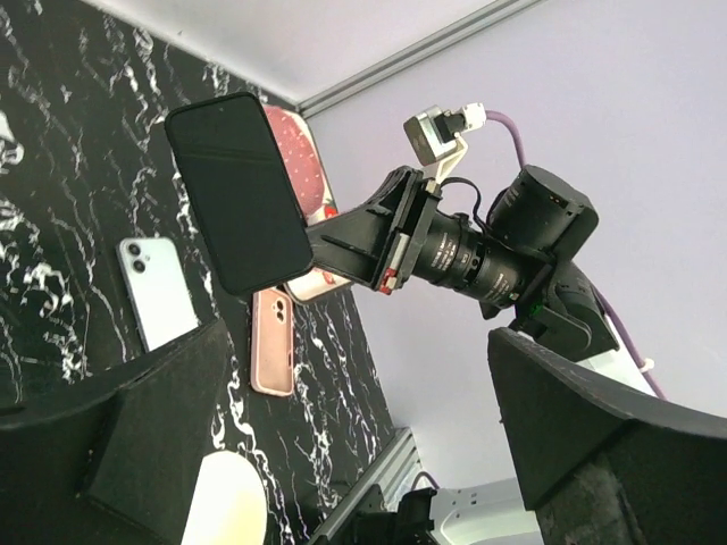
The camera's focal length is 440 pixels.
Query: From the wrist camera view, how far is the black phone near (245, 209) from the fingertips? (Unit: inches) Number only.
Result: 8.2
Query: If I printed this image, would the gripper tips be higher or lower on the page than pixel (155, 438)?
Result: higher
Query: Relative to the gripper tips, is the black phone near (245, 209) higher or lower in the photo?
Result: higher
